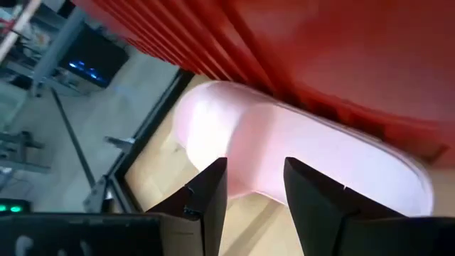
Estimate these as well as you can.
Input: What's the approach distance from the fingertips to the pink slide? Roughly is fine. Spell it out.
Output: nine centimetres
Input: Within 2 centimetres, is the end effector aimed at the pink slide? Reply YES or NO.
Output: YES
